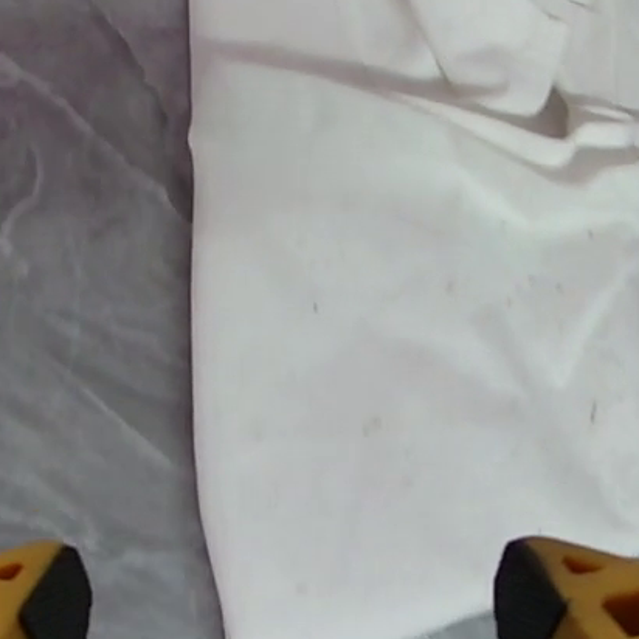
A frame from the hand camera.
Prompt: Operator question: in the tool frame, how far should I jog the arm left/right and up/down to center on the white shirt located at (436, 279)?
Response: 5.4 cm right, 4.1 cm down.

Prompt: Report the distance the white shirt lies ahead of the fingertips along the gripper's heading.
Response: 16.0 cm.

